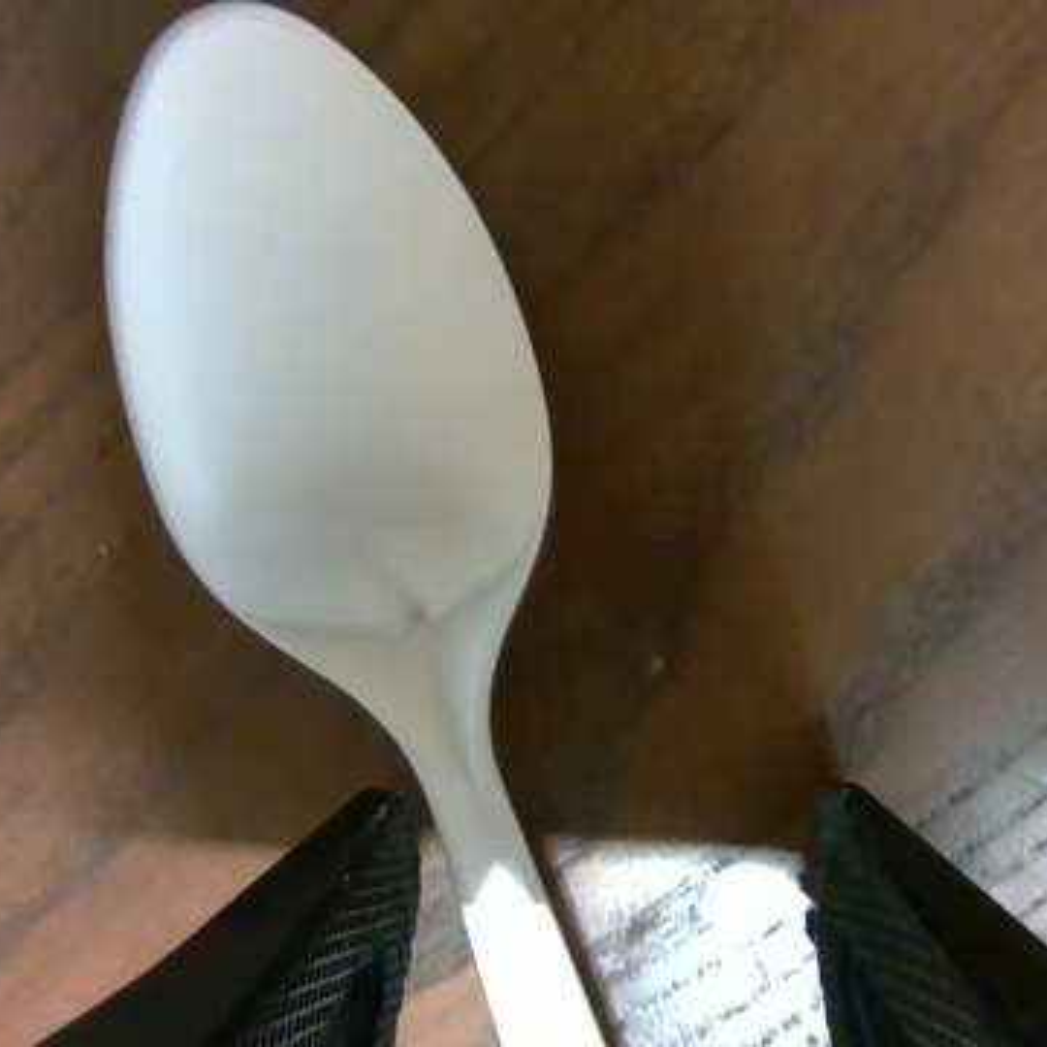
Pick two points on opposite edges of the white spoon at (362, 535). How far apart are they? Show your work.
Physical span ≈ 3.6 cm
Edges: (203, 581), (547, 483)
Span in the image = √((547 - 203)² + (581 - 483)²) = 358 px
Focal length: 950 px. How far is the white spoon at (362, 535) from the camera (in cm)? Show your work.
Depth = focal length · physical span / span in the image = 950 · 3.6 / 358 = 9.6 cm
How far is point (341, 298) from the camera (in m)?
0.086
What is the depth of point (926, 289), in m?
0.086
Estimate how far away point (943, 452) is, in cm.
8.9
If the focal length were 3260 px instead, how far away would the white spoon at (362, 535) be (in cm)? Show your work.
Depth = focal length · physical span / span in the image = 3260 · 3.6 / 358 = 32.8 cm
